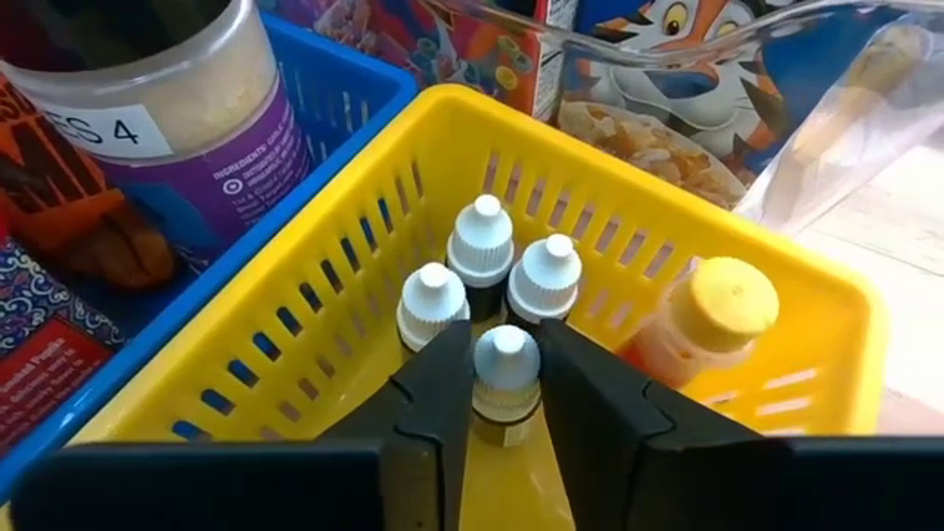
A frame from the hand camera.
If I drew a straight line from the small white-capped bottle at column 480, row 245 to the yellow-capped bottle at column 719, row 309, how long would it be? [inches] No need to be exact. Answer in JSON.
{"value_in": 2}
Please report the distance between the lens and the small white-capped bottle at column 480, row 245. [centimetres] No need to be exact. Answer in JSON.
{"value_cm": 12}
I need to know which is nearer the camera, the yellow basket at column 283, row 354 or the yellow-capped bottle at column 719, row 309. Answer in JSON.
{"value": "yellow-capped bottle"}
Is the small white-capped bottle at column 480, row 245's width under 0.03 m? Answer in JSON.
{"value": true}
